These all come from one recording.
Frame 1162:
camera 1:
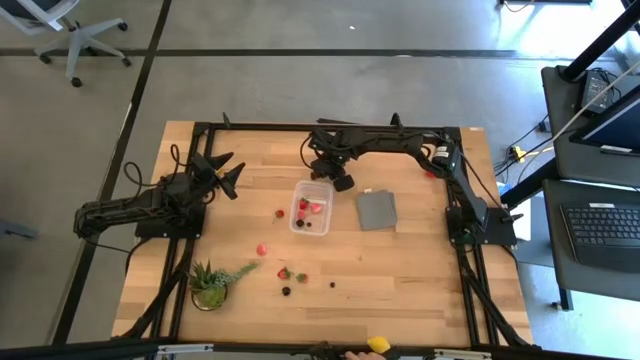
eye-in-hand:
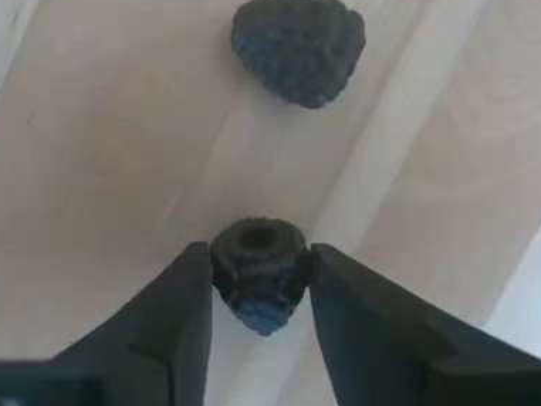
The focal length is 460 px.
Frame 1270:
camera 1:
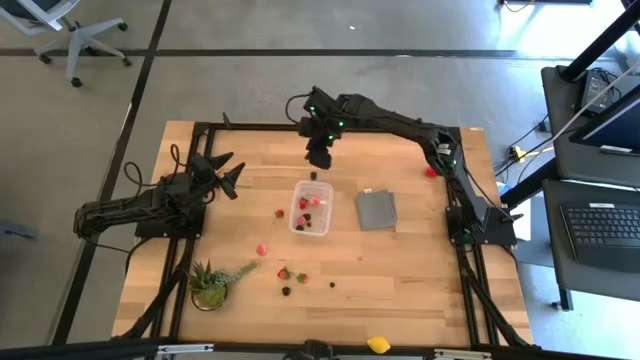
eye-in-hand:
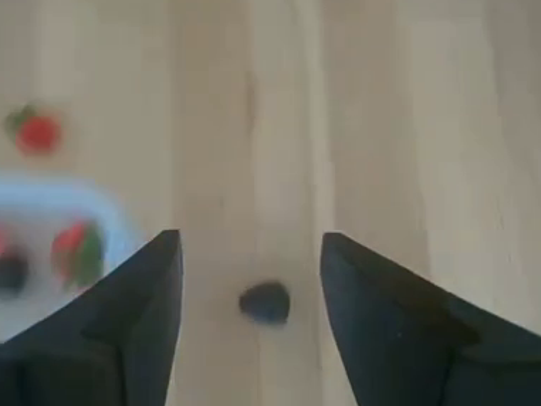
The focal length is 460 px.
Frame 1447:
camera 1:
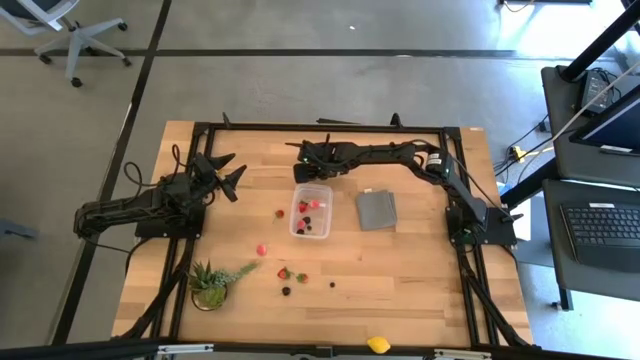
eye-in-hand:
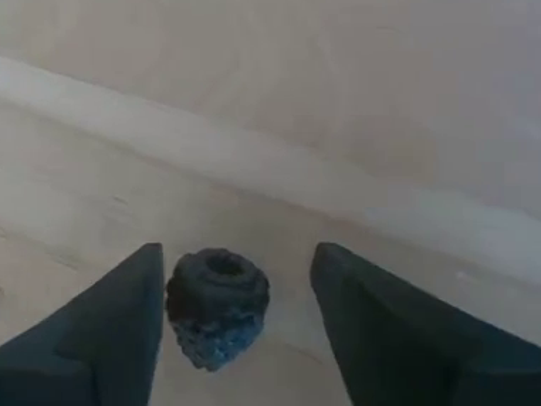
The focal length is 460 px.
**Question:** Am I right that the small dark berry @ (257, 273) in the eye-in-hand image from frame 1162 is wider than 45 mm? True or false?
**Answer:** false

